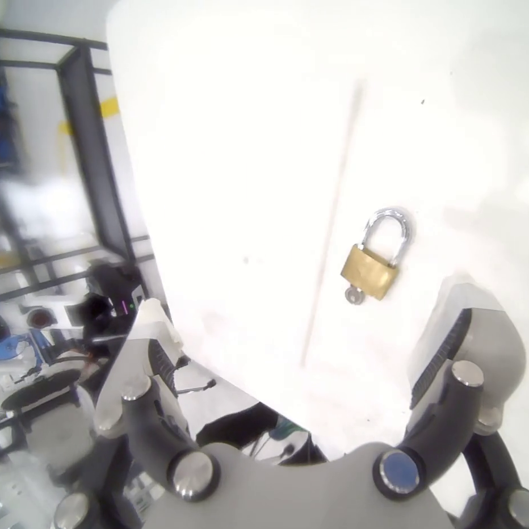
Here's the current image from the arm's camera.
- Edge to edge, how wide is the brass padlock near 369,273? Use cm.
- 4.2 centimeters wide.
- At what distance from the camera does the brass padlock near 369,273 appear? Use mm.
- About 240 millimeters.
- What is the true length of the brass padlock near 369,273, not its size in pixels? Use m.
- Around 0.097 meters, longest side.
